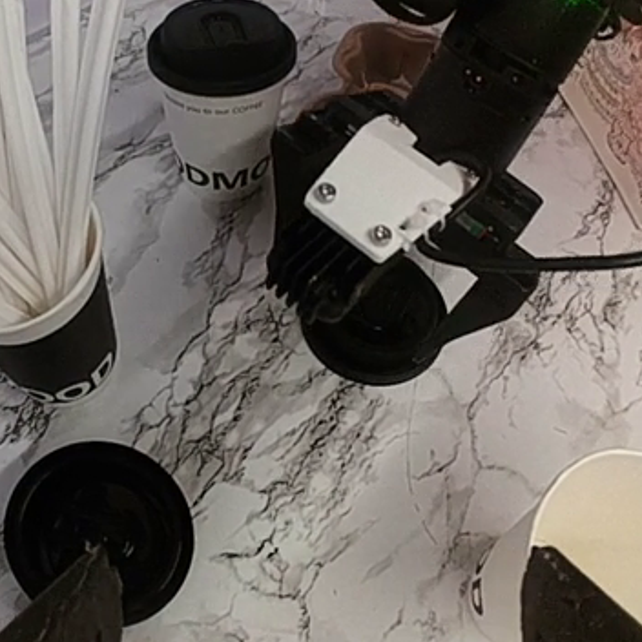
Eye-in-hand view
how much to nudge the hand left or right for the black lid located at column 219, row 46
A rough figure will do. 5 cm left
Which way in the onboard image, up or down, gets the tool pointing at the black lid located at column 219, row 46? Up
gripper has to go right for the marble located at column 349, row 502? Yes
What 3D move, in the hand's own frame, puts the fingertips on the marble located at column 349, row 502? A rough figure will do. 2 cm right, 15 cm down, 17 cm forward
